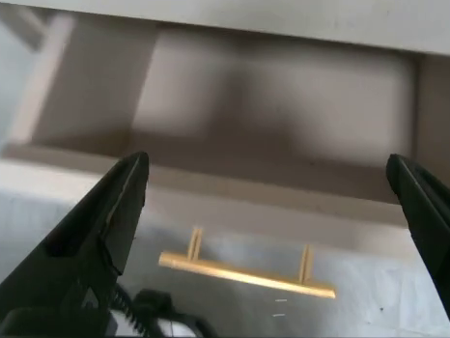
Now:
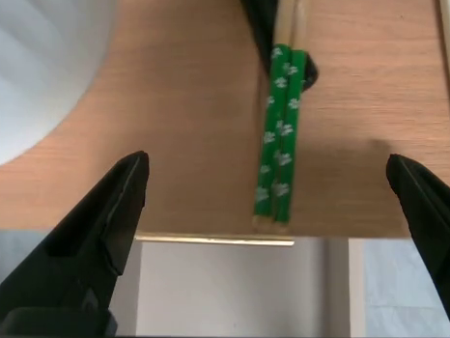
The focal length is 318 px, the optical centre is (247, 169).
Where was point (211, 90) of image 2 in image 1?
out of view
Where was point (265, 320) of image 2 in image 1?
[296, 298]
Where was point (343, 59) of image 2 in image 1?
out of view
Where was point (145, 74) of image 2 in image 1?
out of view
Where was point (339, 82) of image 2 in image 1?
out of view
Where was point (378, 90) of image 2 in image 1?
out of view
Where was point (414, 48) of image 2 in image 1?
out of view
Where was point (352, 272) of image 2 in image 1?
out of view
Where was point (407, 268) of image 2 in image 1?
out of view
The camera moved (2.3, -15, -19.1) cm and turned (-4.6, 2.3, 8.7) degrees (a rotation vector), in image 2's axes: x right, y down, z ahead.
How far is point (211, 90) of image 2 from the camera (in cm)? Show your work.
Match in image 1: out of view, so can't triangulate
Depth ≈ 15.8 cm
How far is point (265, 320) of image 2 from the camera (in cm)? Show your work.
Match in image 1: (296, 298)
Lens distortion: small
With the camera's turn undone = (296, 298) rotated by (4.6, -2.3, -8.7) degrees = (298, 261)
Disparity in y = 261 - 320 = -59 px
Pixels from centre = 261 - 169 = 92 px
Depth = (focal length * move down - pixels from centre * move ahead) / disparity = (318 * (-15) - 92 * (-19.1)) / (-59) = (-4770 - (-1757.2)) / (-59) = -3012.8 / (-59) = 51.1 cm
